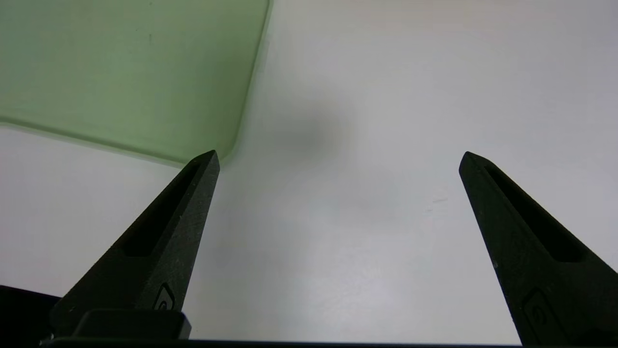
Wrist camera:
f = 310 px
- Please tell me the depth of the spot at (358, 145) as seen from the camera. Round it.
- Somewhere near 30 centimetres.
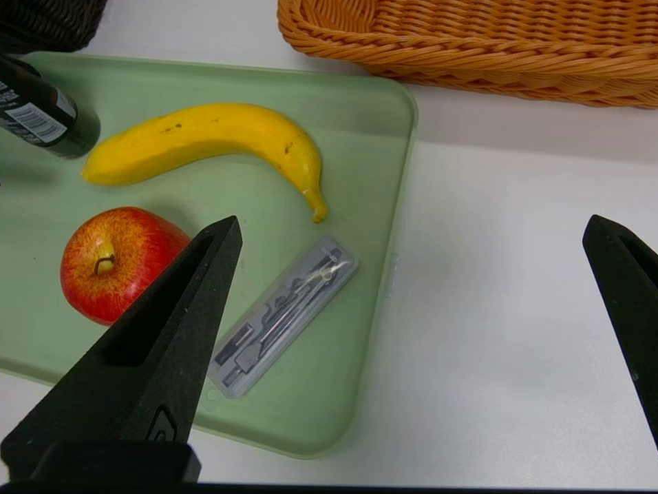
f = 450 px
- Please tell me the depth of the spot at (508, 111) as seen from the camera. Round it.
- Somewhere near 31 centimetres.
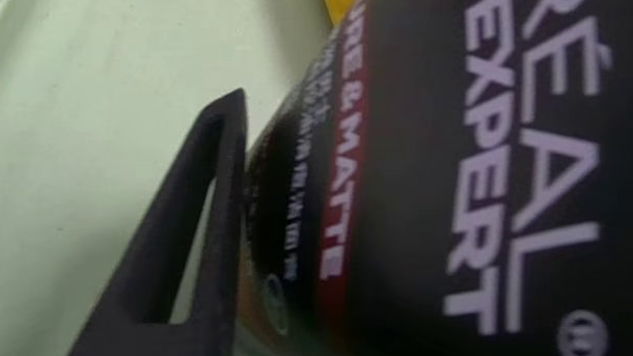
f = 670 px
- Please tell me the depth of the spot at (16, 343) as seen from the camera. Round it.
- Somewhere near 15 centimetres.
